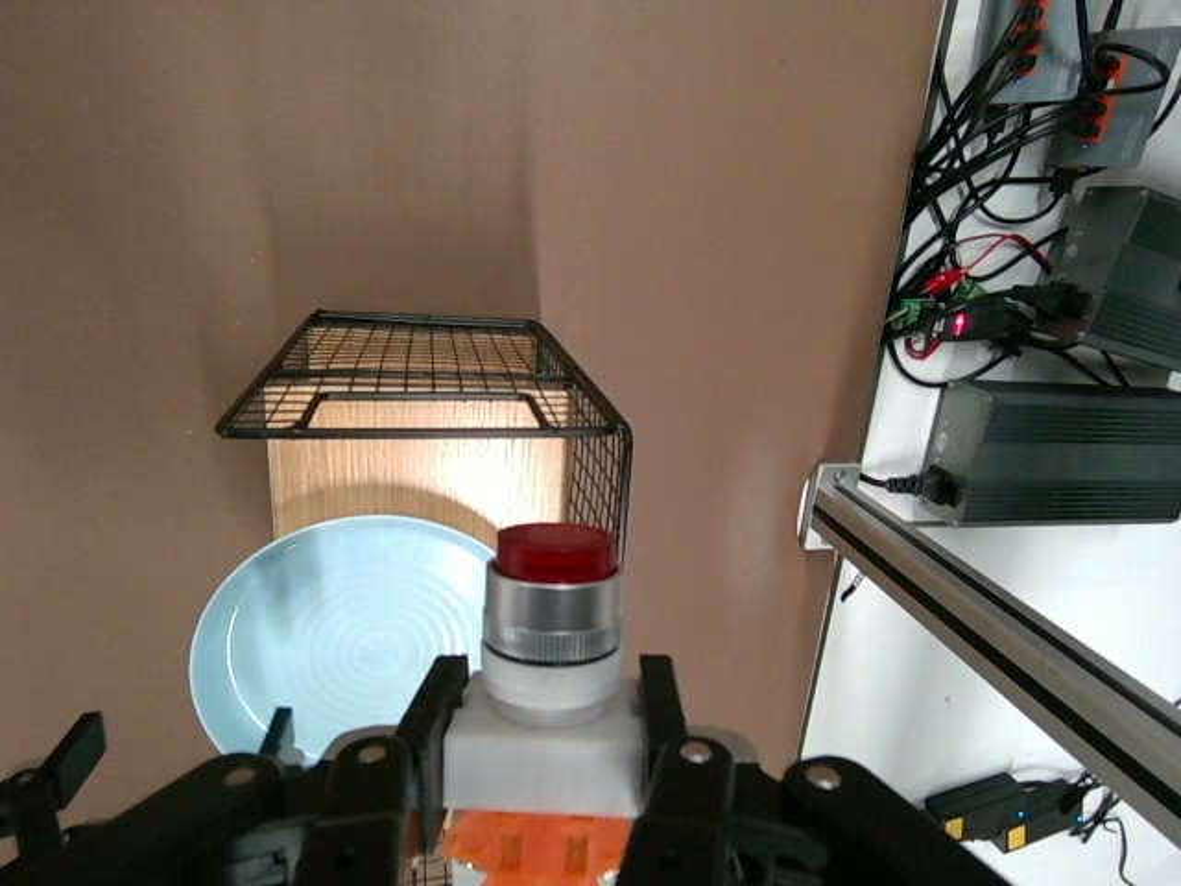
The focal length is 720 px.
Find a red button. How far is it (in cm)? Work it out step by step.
Pixel: (536, 552)
Edge pixels: (497, 552), (615, 552)
Size in pixels = 615 - 497 = 118 px
True size ≈ 2.3 cm
Depth = focal length · true size / size in pixels = 720 · 2.3 / 118 = 14.0 cm
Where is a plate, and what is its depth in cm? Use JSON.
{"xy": [329, 626], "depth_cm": 38.7}
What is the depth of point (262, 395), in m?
0.31
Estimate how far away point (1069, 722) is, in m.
0.36
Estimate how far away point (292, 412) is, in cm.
29.5
